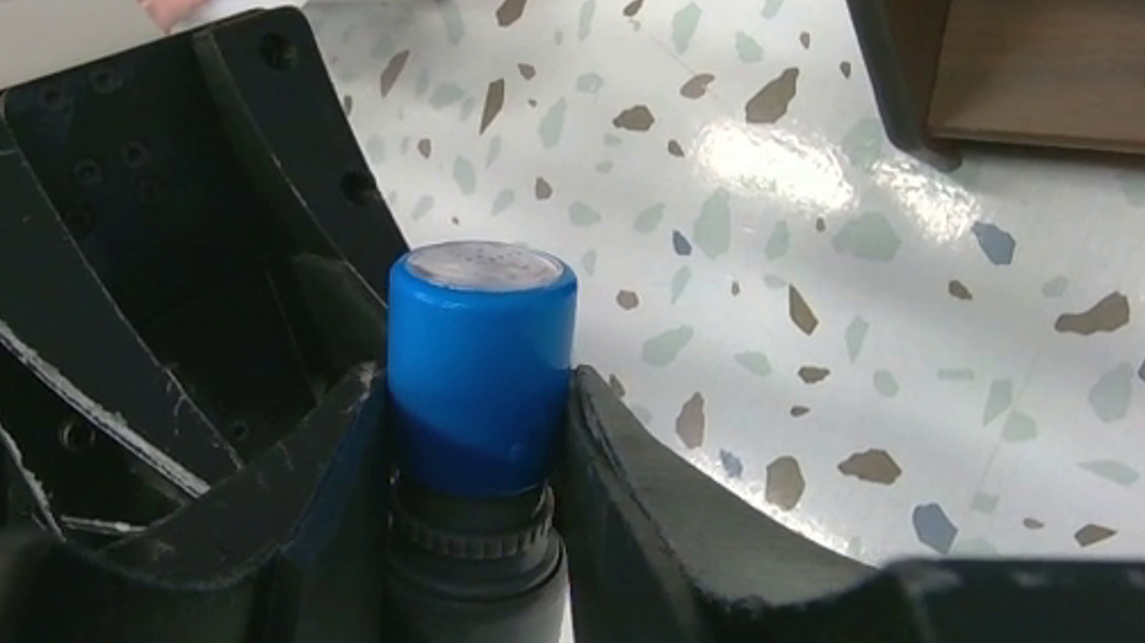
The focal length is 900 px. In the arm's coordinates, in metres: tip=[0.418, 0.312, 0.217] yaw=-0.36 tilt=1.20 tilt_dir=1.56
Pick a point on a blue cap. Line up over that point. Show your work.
Blue cap: at (480, 311)
Where the gripper would land: (877, 418)
Error right in the image ≈ 0.023 m, ignoring height (the point only appears left of the landing spot because of the viewpoint)
Error up in the image ≈ 0.008 m
Image right, in the arm's axes = (cos(yaw), sin(yaw)) = (cos(-0.36), sin(-0.36)) = (0.936, -0.352)
Image up, in the arm's axes = (-sin(yaw), cos(yaw)) = (0.352, 0.936)
Move = error right * image right + error up * image up = 0.023 * (0.936, -0.352) + 0.008 * (0.352, 0.936) = (0.024, -0.001) m
Goal = tip + move = (0.418, 0.312) + (0.024, -0.001) = (0.442, 0.311) m
Length of the move = sqrt(0.024^2 + (-0.001)^2) = 0.024 m
Lined up to begin with (within 0.02 m)? 0.024 >= 0.02, so no
